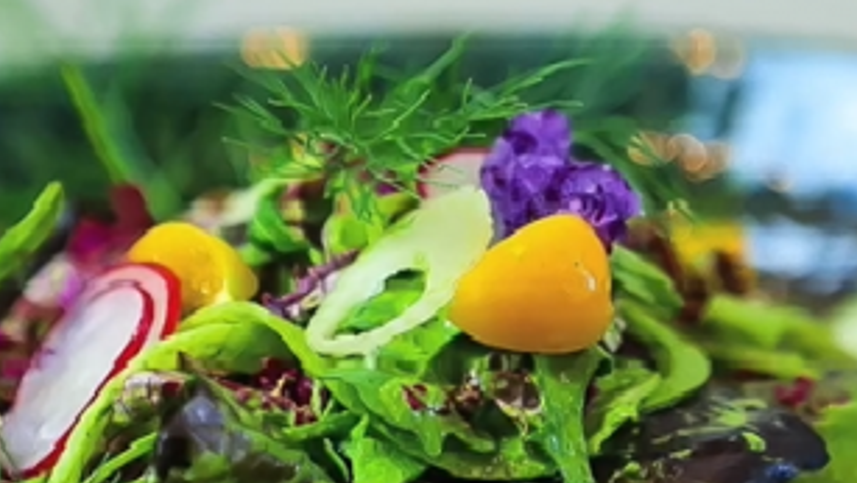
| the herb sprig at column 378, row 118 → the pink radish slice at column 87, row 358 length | 5.8 cm |
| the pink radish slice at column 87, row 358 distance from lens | 42.7 cm |
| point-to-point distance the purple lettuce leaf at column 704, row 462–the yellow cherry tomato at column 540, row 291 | 3.6 cm |
